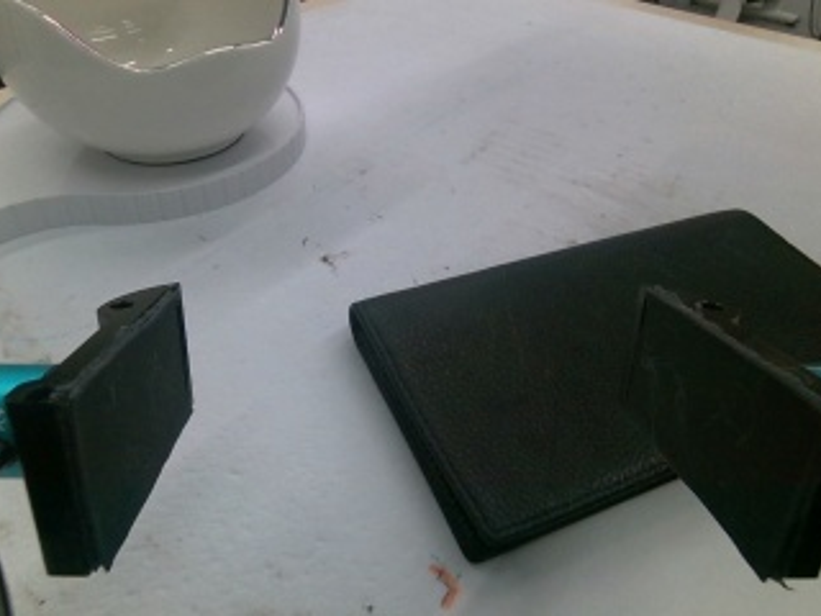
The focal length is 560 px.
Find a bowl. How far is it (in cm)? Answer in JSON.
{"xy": [150, 75], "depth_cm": 21.5}
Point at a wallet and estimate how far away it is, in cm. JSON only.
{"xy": [493, 347], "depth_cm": 18.7}
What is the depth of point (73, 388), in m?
0.064
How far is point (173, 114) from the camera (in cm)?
23.2
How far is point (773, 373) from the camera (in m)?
0.071
